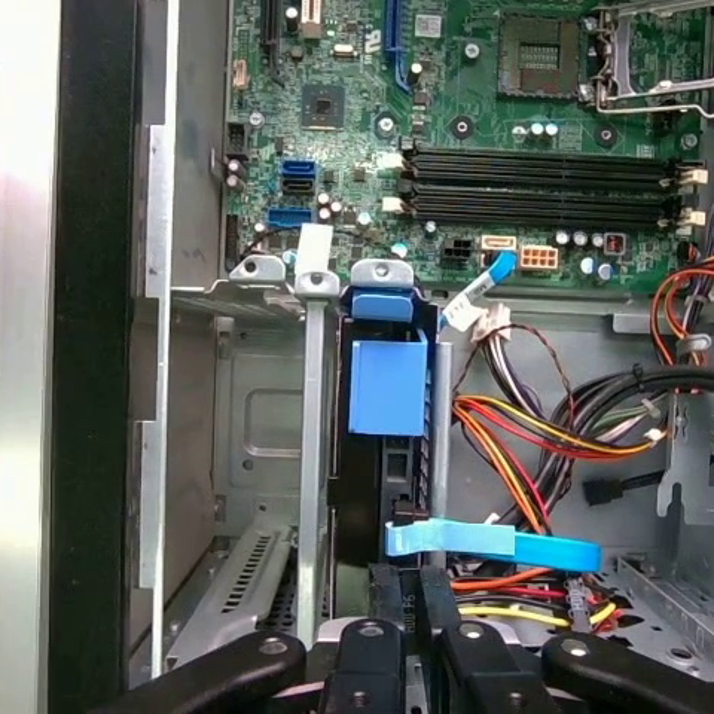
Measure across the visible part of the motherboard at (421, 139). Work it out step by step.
Actual span ~ 24.0 cm
Edge pixels: (227, 132), (697, 149)
Apparent span = sqrt((697 - 227)**2 + (149 - 132)**2) = 470 px
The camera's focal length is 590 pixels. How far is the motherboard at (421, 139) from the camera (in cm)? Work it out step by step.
Distance = focal length * actual span / apparent span = 590 * 24.0 / 470 = 30.1 cm
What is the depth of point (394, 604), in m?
0.139
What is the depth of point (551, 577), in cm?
16.7
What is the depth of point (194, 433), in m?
0.270
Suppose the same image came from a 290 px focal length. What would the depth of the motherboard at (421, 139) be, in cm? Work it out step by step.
Distance = focal length * actual span / apparent span = 290 * 24.0 / 470 = 14.8 cm
